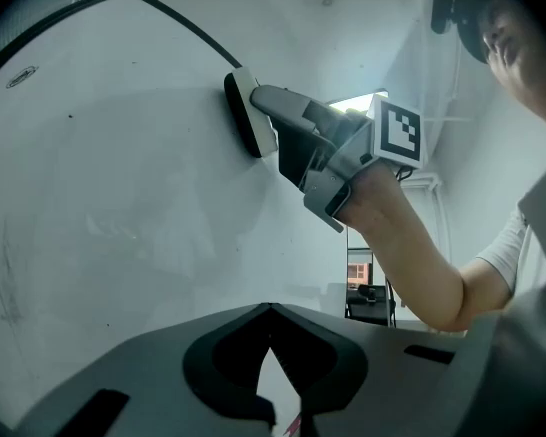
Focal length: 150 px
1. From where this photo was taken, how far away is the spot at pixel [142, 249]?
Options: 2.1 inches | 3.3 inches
3.3 inches
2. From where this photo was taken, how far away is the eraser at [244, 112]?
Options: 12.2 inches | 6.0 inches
6.0 inches
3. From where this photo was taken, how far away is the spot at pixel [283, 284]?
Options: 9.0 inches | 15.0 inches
9.0 inches
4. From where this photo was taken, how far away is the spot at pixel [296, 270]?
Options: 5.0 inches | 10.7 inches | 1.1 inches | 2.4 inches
10.7 inches
